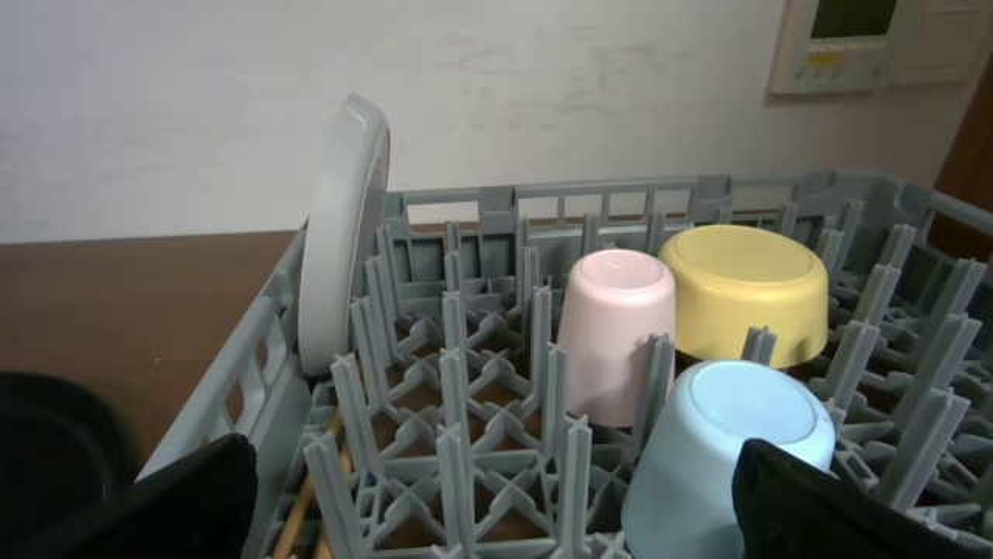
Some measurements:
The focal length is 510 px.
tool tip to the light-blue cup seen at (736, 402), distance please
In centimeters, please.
That's about 13.3 cm.
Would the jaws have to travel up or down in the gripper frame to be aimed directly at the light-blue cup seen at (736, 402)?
Shift down.
